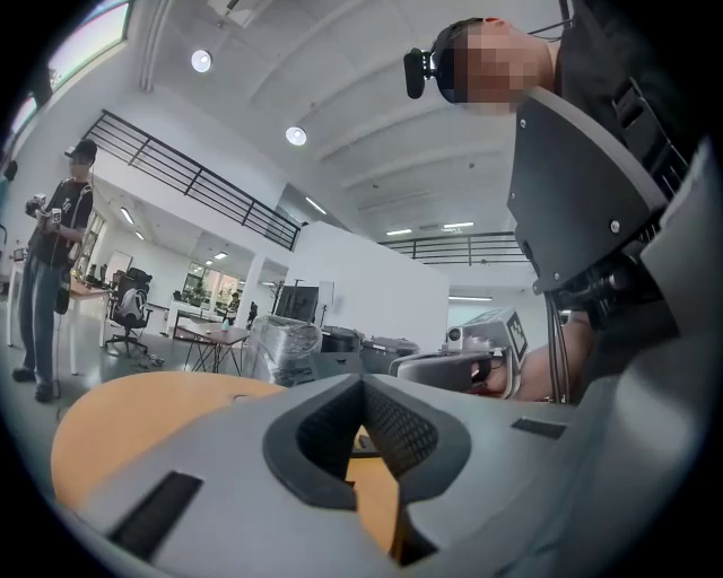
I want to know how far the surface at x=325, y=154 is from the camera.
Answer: about 6.13 m
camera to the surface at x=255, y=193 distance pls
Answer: about 5.14 m
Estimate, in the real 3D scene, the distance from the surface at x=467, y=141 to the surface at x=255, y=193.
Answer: about 7.74 m
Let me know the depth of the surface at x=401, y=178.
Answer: about 6.80 m
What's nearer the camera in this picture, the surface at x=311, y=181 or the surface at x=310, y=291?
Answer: the surface at x=310, y=291
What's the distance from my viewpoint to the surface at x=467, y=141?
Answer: about 4.33 m
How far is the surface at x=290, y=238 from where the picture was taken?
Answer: about 6.66 m
